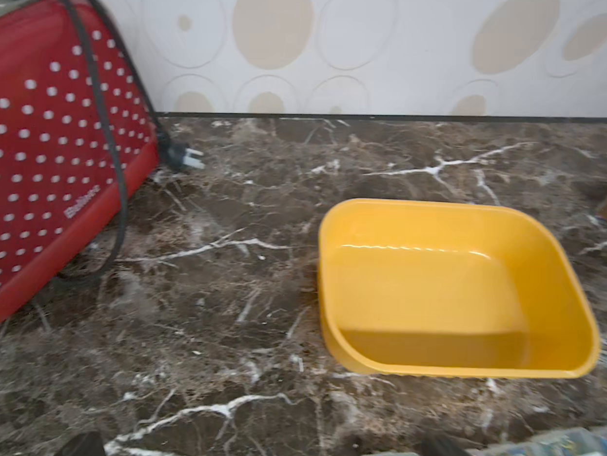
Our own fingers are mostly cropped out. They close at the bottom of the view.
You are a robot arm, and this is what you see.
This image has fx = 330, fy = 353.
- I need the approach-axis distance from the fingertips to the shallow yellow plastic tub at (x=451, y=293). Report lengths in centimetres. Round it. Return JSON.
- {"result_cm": 25}
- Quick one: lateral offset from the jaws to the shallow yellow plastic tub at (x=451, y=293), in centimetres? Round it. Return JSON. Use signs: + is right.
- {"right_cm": 21}
